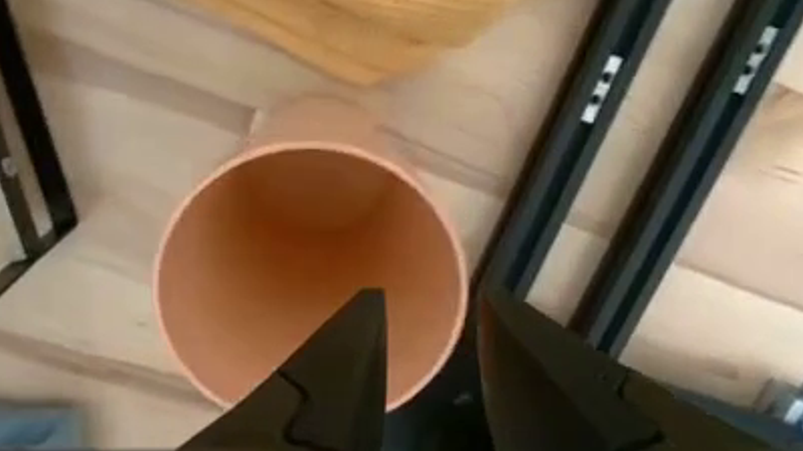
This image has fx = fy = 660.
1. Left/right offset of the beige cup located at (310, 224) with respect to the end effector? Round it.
Measured sideways from the fingers, the position of the beige cup located at (310, 224) is 0.04 m to the left.
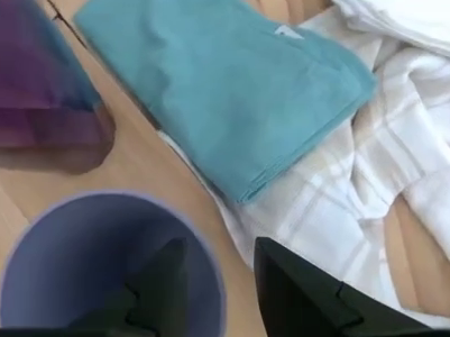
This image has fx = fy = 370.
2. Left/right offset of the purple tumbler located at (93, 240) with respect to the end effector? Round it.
Measured sideways from the fingers, the position of the purple tumbler located at (93, 240) is 0.05 m to the left.
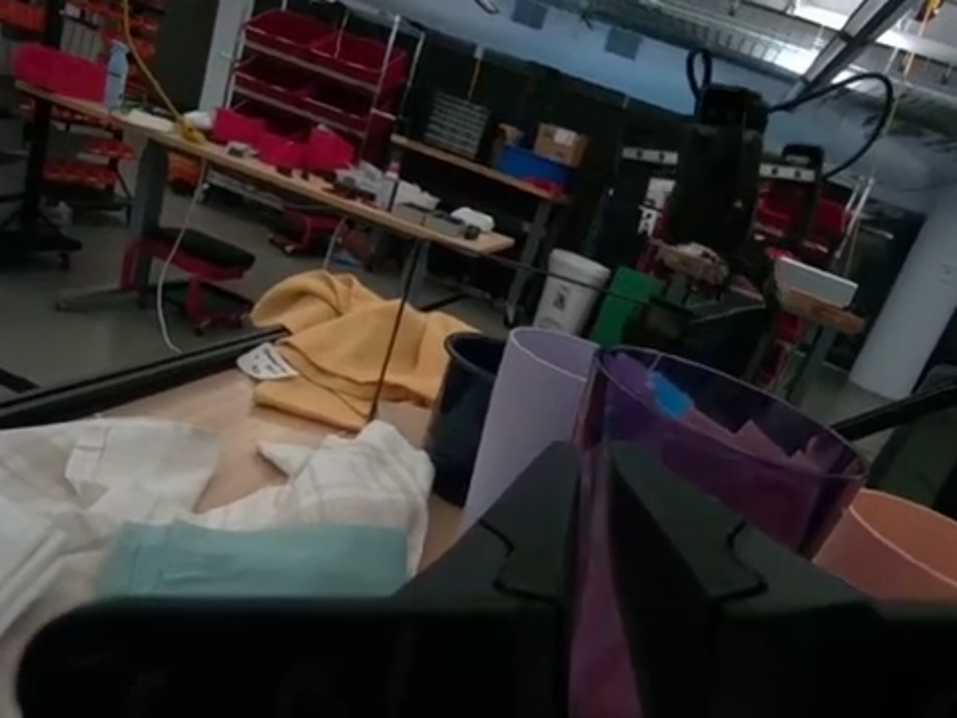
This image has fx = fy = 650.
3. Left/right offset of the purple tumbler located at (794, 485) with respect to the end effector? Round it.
Measured sideways from the fingers, the position of the purple tumbler located at (794, 485) is 0.06 m to the right.
